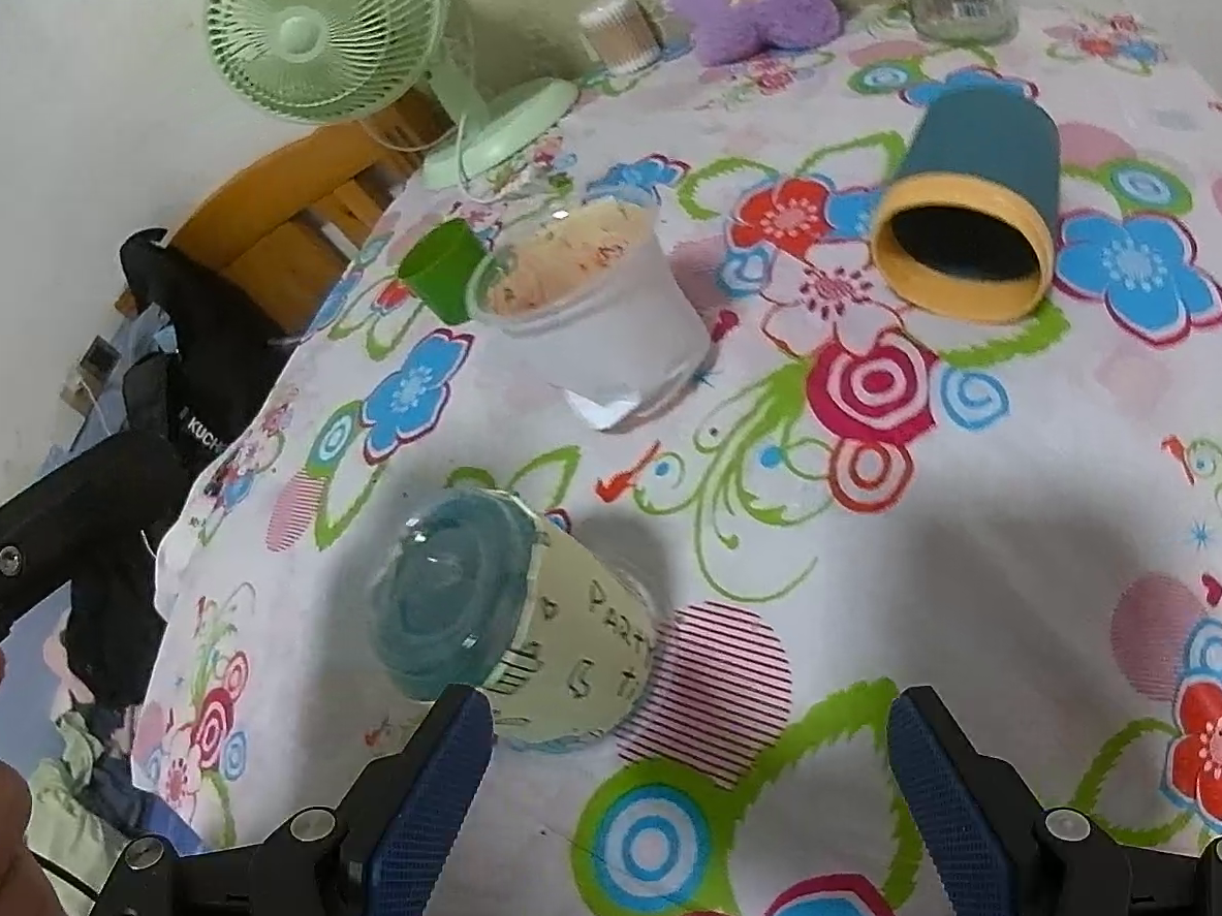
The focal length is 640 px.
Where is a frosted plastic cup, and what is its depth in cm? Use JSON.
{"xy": [616, 281], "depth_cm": 19.2}
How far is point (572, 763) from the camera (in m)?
0.195
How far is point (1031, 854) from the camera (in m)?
0.066
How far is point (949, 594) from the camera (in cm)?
17.4
